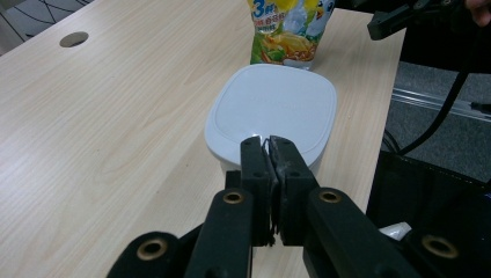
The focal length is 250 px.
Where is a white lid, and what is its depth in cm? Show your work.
Pixel: (272, 104)
Opposite edges: (207, 115), (335, 115)
Size in pixels = 335 - 207 = 128 px
Actual size: about 7.8 cm
Depth = focal length * actual size / size in pixels = 250 * 7.8 / 128 = 15.2 cm
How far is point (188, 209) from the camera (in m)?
0.242
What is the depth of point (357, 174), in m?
0.254
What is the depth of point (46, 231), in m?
0.236
